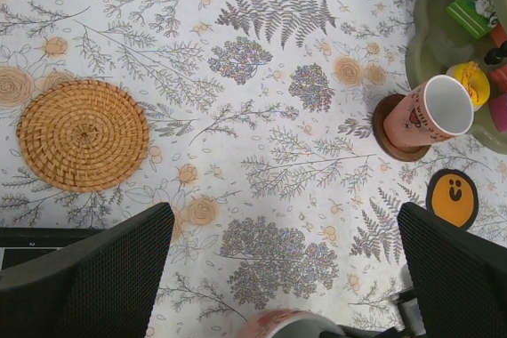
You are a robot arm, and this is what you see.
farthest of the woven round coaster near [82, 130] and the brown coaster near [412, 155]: The brown coaster
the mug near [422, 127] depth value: 40.3 cm
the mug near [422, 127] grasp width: 6.0 cm
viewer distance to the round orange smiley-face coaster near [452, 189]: 50.2 cm
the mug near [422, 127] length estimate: 9.9 cm
